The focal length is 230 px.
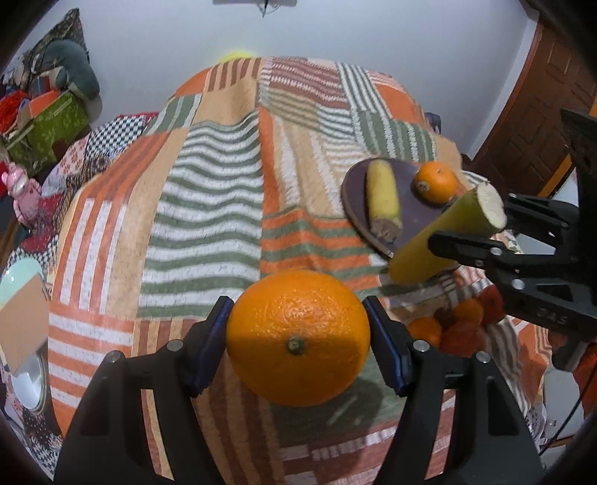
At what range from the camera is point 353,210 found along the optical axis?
0.245 metres

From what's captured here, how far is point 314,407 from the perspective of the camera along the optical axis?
0.427ft

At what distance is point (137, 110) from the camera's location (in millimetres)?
933

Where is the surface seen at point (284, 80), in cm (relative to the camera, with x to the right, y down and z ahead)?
(-3.0, -32.2, 37.8)

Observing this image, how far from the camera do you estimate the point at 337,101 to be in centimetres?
42.0

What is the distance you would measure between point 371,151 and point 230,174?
259 mm

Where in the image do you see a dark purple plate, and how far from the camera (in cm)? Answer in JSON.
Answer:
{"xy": [355, 193], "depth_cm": 26.3}

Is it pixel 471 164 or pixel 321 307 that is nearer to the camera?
pixel 321 307

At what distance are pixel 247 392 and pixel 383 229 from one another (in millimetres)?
197

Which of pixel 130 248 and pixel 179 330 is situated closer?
pixel 179 330

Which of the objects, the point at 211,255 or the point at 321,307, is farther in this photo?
the point at 211,255

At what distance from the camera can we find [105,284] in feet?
0.499

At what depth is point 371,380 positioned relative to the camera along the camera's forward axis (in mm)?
144

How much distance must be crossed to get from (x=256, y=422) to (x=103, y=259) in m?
0.192

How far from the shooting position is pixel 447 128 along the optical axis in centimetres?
144.8

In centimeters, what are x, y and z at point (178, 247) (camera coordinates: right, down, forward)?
(-11.9, 0.7, 20.3)

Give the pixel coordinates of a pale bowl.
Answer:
(17, 275)

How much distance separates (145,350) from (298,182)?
0.222 meters

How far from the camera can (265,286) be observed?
0.092m

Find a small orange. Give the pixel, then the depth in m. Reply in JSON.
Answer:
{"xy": [437, 182], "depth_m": 0.259}
